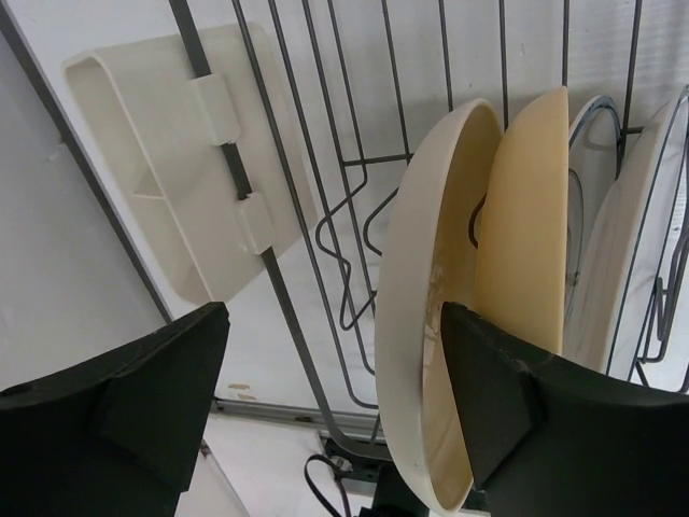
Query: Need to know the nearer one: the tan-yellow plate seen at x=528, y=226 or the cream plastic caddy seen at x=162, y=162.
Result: That's the tan-yellow plate.
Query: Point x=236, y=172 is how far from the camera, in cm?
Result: 21.0 centimeters.
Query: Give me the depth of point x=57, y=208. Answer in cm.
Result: Its depth is about 44.4 centimeters.
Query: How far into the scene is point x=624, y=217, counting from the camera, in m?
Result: I'd say 0.138 meters.
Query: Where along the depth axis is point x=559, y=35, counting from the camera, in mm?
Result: Depth: 229 millimeters.
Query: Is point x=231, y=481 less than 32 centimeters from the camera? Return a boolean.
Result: false
